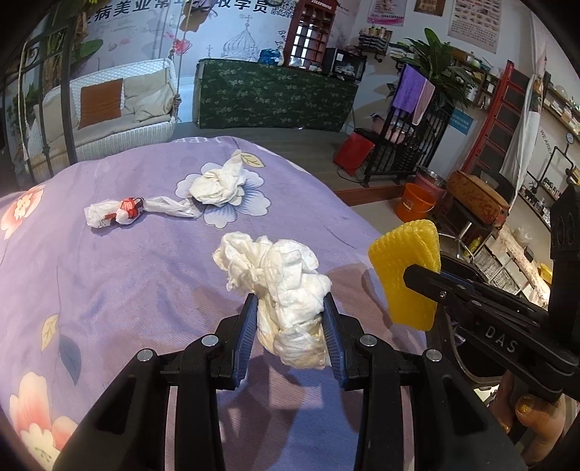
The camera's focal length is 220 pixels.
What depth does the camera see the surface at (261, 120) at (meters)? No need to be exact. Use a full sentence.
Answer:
From where the picture was taken, the surface at (261, 120) is about 2.1 m away.
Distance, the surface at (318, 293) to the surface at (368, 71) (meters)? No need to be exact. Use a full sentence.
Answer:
A straight line from the surface at (318, 293) to the surface at (368, 71) would be 3.2 m long.
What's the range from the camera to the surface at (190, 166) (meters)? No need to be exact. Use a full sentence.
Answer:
The surface at (190, 166) appears at a camera distance of 0.3 m.
